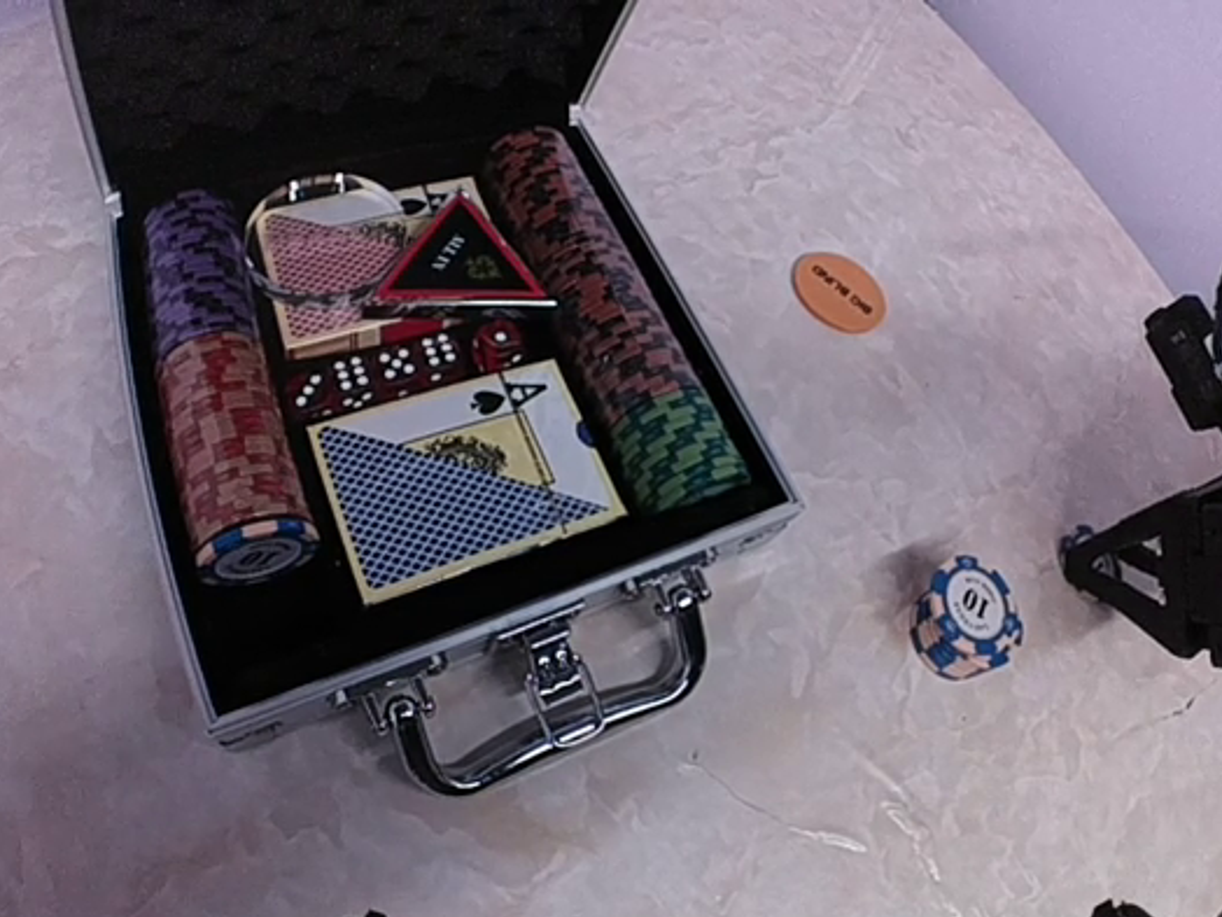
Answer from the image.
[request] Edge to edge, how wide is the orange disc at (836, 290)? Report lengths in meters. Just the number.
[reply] 0.048
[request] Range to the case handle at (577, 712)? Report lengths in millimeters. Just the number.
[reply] 247
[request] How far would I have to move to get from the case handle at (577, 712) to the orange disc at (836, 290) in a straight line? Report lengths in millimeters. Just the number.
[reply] 242
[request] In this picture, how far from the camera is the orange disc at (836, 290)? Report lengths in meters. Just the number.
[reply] 0.380
